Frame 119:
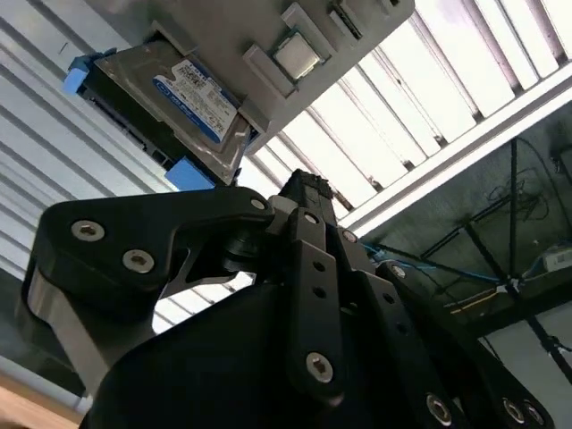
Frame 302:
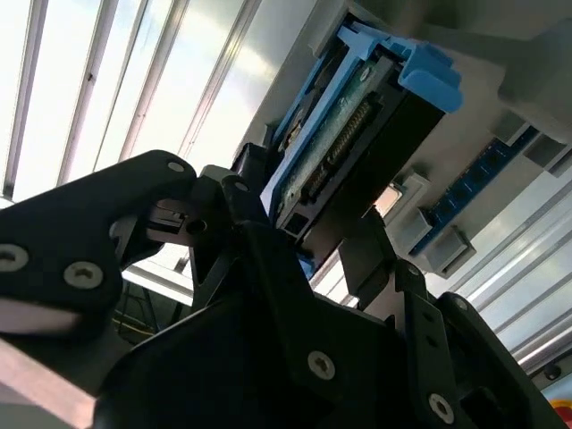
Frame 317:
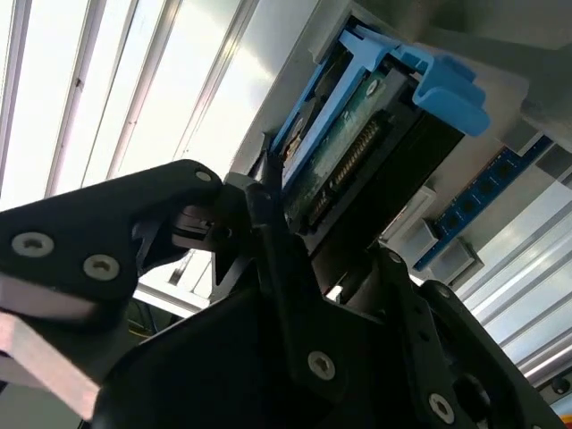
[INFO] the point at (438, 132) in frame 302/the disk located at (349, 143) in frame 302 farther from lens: point at (438, 132) in frame 302
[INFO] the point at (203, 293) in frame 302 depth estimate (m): 0.097
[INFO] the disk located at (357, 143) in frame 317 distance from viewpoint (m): 0.101
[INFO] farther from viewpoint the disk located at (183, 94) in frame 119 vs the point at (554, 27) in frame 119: point at (554, 27) in frame 119
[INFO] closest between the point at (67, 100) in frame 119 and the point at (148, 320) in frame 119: point at (148, 320) in frame 119
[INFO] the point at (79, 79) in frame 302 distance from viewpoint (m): 0.251
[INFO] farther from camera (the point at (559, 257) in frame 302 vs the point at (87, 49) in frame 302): point at (559, 257) in frame 302
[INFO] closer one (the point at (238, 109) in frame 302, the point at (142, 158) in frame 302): point at (142, 158) in frame 302
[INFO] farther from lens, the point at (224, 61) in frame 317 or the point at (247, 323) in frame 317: point at (224, 61) in frame 317
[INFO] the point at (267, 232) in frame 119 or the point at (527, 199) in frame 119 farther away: point at (527, 199) in frame 119
